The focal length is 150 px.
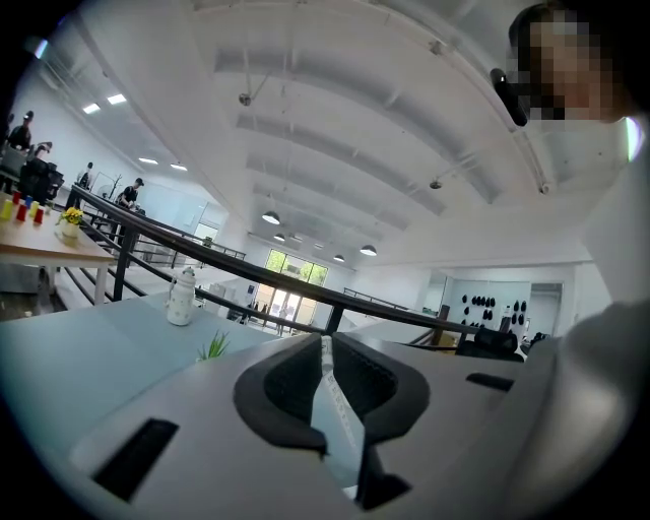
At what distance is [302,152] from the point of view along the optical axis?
3276 mm

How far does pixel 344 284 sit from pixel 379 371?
6.59 metres

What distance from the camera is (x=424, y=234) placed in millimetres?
4117

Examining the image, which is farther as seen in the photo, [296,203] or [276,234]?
[276,234]

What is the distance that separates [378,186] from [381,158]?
86.9 centimetres

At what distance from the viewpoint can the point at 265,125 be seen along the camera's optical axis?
101.12 inches

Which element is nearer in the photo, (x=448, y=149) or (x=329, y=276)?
(x=448, y=149)

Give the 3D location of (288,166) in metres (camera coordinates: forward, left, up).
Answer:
(3.842, 1.039, 2.629)

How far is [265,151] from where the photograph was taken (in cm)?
344.1

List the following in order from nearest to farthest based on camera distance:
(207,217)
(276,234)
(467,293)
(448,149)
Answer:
(448,149) → (467,293) → (207,217) → (276,234)

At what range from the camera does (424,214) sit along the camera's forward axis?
156.56 inches

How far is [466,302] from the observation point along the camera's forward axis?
12.228 feet

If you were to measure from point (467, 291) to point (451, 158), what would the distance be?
4070 millimetres

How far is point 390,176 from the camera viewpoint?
3.24m

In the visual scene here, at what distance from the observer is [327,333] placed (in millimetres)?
792

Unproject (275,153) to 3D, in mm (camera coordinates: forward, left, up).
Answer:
(3458, 1322, 2790)

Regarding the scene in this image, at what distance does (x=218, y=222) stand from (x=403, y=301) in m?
6.36
